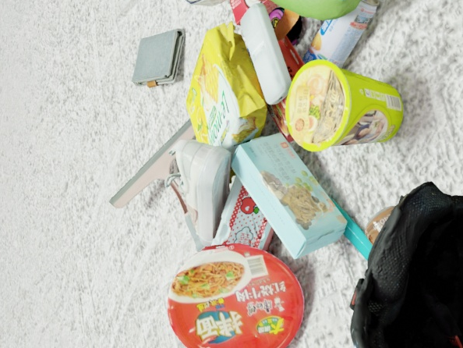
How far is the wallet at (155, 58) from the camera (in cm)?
135.5
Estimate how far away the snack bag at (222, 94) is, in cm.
108.9
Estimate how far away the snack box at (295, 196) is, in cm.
98.2
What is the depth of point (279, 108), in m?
1.001
